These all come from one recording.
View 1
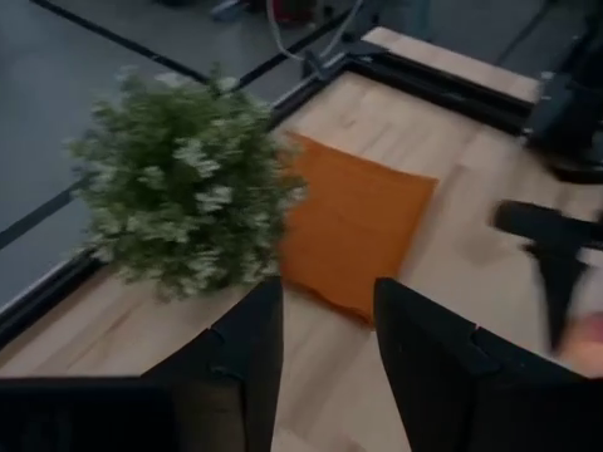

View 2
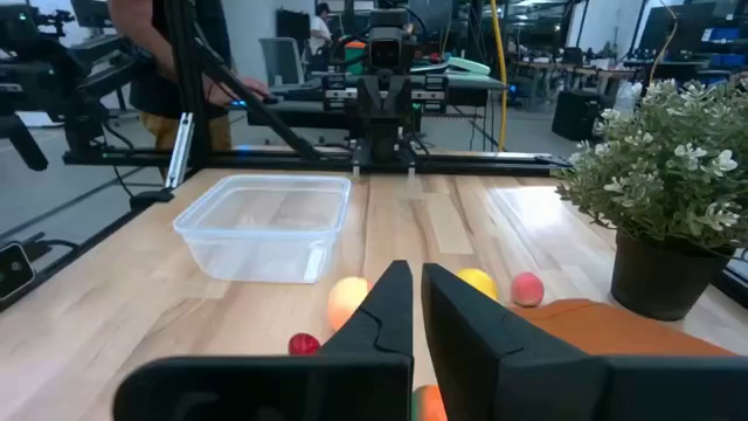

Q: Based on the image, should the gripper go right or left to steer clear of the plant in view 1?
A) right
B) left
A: A
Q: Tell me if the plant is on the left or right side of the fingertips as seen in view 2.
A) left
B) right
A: B
